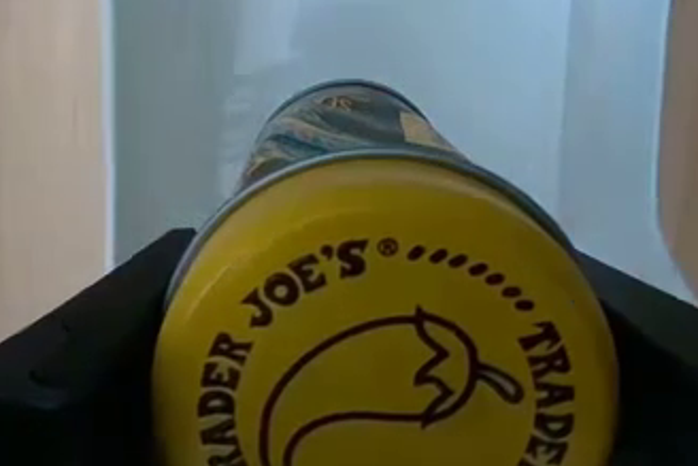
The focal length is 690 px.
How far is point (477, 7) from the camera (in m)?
0.224
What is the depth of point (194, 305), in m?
0.068
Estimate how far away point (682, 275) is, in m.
0.239
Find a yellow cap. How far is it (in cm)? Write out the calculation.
Pixel: (388, 369)
Edge pixels: (158, 339), (611, 339)
Span in the image = 611 - 158 = 453 px
Real span ≈ 4.5 cm
Depth = focal length × real span / span in the image = 690 × 4.5 / 453 = 6.9 cm
